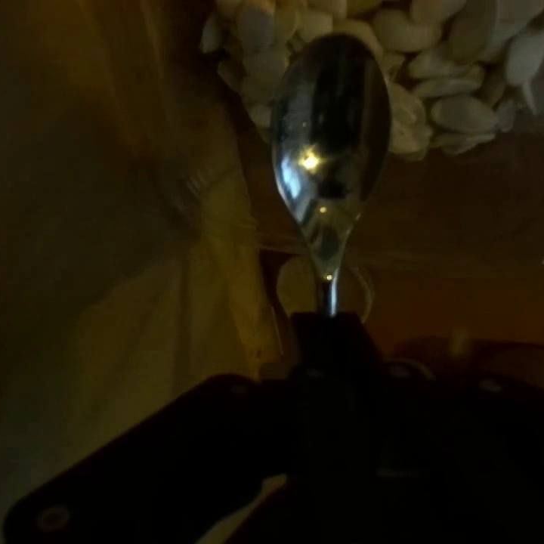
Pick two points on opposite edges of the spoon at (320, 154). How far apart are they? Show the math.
Physical size: about 3.1 cm
Endpoints: (270, 143), (381, 168)
Size in the image = sqrt((381 - 270)^2 + (168 - 143)^2) = 114 px
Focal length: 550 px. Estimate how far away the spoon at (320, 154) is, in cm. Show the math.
Depth = focal length * physical size / size in the image = 550 * 3.1 / 114 = 15.0 cm
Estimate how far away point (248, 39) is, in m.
0.180
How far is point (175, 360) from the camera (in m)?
0.247
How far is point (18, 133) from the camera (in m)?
0.149
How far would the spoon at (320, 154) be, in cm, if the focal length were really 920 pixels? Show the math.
Depth = focal length * physical size / size in the image = 920 * 3.1 / 114 = 25.0 cm
